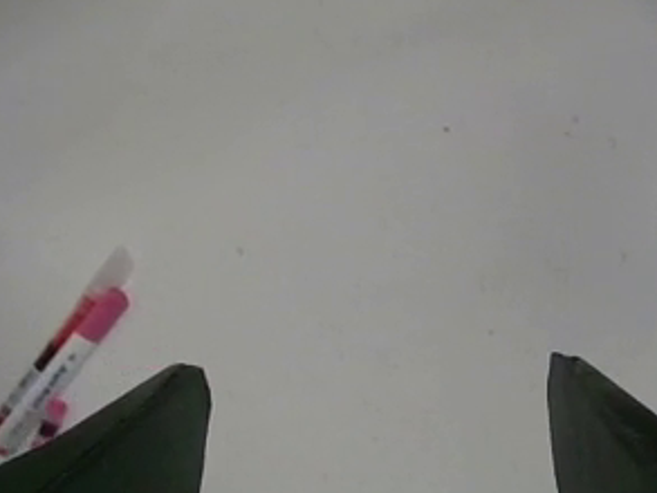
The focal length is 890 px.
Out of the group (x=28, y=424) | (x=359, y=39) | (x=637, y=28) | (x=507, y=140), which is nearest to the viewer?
(x=637, y=28)

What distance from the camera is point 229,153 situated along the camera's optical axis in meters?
0.450

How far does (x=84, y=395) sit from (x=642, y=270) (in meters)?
0.302

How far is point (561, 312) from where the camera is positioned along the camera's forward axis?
33.0 centimetres

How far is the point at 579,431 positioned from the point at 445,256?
247 mm

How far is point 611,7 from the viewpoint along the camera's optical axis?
0.342m

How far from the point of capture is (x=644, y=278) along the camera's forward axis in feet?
1.027

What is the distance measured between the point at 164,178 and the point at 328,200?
110mm

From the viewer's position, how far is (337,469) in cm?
37.6

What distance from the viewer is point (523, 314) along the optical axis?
33.8 cm

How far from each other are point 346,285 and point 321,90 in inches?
3.81

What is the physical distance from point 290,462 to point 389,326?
0.251ft

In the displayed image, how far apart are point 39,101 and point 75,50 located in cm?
4.0

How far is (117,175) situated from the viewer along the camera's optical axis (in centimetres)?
49.7

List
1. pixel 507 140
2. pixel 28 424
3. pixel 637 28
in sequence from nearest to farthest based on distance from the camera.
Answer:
pixel 637 28 → pixel 507 140 → pixel 28 424

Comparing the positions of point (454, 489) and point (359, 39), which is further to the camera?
point (359, 39)

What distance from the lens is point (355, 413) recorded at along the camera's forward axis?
37.6cm

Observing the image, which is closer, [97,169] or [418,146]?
[418,146]

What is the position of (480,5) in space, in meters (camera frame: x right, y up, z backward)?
(0.066, 0.104, -0.379)

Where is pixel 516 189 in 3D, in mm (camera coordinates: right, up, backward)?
(76, 23, -351)

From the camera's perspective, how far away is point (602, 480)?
10.4cm

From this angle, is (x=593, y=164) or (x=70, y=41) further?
(x=70, y=41)

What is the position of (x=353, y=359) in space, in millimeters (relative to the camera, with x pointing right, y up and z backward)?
(11, -49, -382)
